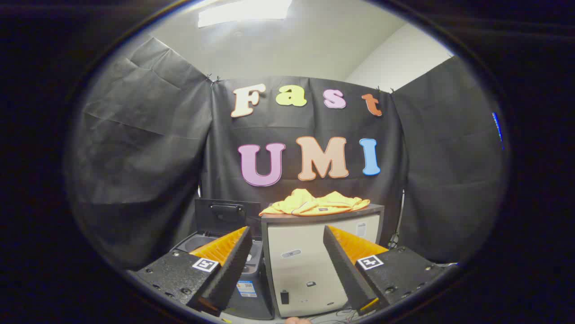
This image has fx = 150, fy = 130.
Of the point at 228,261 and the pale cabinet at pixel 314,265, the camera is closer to the point at 228,261.
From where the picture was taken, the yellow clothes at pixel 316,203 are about 46 cm away.
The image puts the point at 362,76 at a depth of 173 cm.
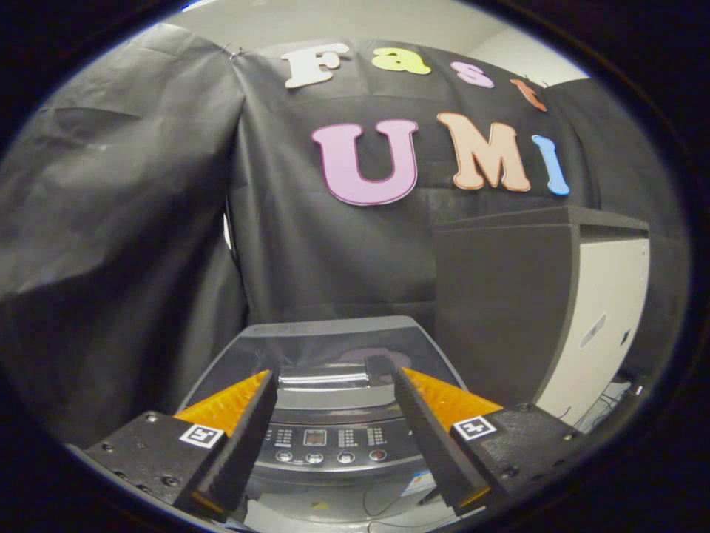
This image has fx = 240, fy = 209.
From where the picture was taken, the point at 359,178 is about 56 cm away.
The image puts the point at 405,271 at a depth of 58 cm.
